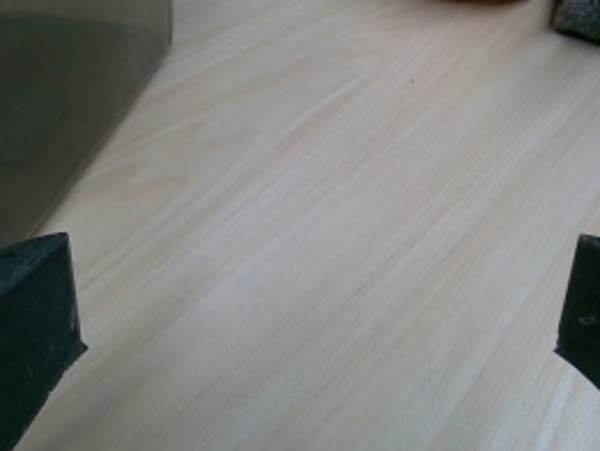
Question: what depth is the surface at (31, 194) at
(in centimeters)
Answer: around 17.2 centimeters

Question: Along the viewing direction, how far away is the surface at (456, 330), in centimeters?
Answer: around 16.6 centimeters

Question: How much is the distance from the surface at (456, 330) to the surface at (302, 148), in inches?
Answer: around 4.0 inches

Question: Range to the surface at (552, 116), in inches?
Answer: around 9.7 inches

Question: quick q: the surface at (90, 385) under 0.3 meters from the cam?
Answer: yes

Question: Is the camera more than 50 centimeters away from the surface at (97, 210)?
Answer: no

